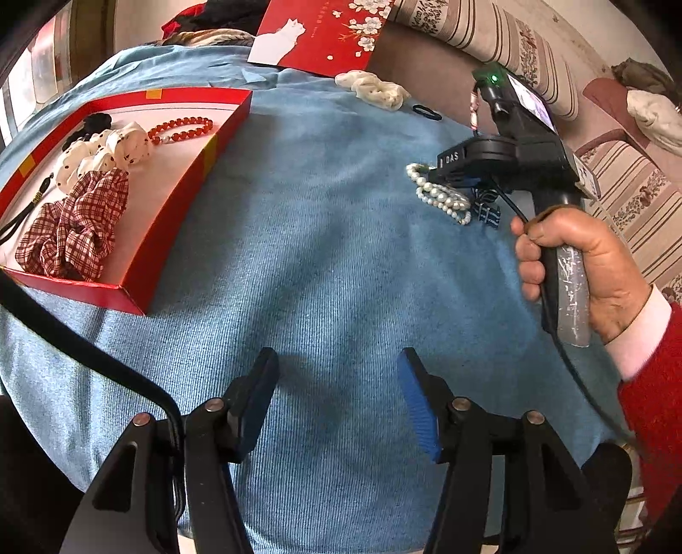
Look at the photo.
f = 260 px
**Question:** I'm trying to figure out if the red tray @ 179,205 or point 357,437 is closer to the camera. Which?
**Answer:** point 357,437

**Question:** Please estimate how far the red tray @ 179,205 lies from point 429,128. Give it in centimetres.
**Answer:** 37.0 cm

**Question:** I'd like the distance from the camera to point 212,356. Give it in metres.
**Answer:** 0.111 m

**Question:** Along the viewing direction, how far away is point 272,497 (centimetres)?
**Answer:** 8.8 cm

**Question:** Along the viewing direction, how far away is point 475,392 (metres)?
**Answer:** 0.140 m

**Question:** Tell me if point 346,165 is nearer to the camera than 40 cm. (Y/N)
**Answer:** Y

